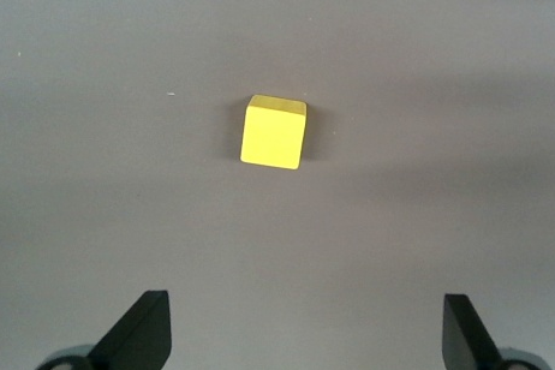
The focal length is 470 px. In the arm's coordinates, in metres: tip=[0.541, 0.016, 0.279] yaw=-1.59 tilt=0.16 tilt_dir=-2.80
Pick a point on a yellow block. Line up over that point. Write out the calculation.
Yellow block: at (275, 132)
Going straight down, the gripper lands at: (308, 120)
Error right in the picture ≈ -0.027 m
Error up in the picture ≈ 0.001 m
Picture right, in the arm's axes = (cos(yaw), sin(yaw)) = (cos(-1.59), sin(-1.59)) = (-0.019, -1.000)
Picture up, in the arm's axes = (-sin(yaw), cos(yaw)) = (1.000, -0.019)
Move = error right × picture right + error up × picture up = -0.027 × (-0.019, -1.000) + 0.001 × (1.000, -0.019) = (0.002, 0.027) m
New position = tip + move = (0.541, 0.016) + (0.002, 0.027) = (0.543, 0.043) m
Length of the move = √(0.002² + 0.027²) = 0.027 m
Lined up before moving (within 0.02 m)? 0.027 ≥ 0.02, so no
